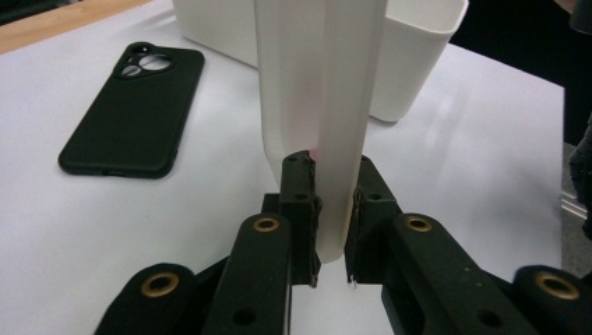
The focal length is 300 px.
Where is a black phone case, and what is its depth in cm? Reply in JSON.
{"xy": [131, 113], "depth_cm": 24.1}
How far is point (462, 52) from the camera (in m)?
0.401
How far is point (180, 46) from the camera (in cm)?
32.6
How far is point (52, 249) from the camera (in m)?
0.176
